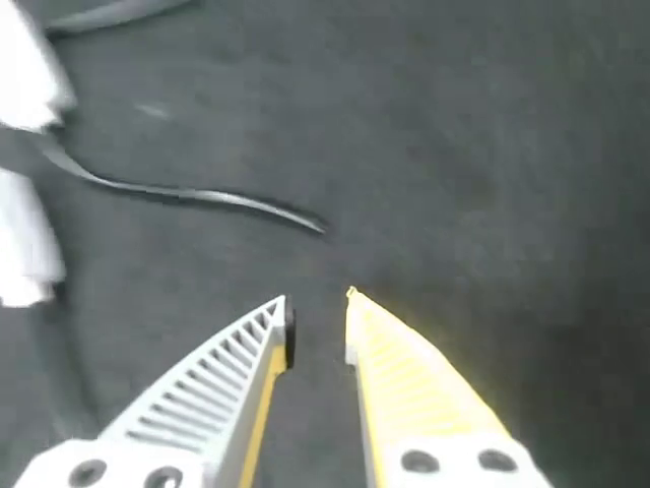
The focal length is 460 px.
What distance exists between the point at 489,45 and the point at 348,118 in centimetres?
6.1

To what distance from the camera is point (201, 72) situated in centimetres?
20.1

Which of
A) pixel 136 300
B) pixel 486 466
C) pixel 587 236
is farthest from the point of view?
pixel 136 300

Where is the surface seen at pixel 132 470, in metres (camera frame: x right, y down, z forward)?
(-0.027, 0.035, 0.069)

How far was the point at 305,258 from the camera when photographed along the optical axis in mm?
175

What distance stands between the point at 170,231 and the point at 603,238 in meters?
0.161

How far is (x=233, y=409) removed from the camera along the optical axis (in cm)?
8.7

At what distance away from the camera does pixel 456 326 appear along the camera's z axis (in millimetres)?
161

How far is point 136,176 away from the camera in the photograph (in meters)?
0.195

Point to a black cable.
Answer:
(183, 193)

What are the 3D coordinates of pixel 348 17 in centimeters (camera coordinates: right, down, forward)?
(1.5, -9.2, 19.4)

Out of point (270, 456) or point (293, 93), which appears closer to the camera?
point (270, 456)

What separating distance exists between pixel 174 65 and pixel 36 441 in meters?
0.163

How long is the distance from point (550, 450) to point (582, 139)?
0.108 m

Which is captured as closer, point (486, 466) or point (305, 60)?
point (486, 466)

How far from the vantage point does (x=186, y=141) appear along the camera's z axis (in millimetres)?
195

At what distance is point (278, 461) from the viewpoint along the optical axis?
0.160 meters

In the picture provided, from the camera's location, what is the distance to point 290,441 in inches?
6.33
